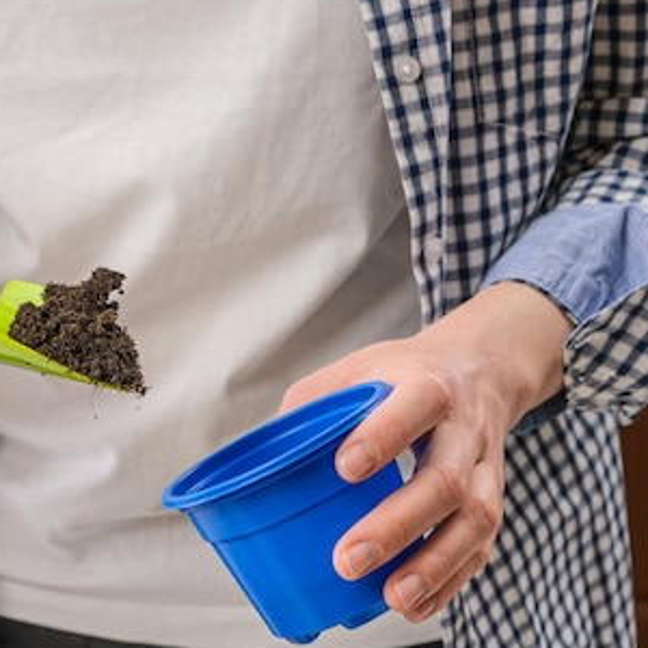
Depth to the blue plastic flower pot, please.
It's 4.2 ft away.
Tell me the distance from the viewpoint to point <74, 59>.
Approximately 5.0 ft.
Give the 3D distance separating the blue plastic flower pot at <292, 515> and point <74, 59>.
Somewhere around 1.3 ft.
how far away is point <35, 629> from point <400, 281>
Approximately 1.1 ft.
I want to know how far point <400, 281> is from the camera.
Depth: 5.1 ft.
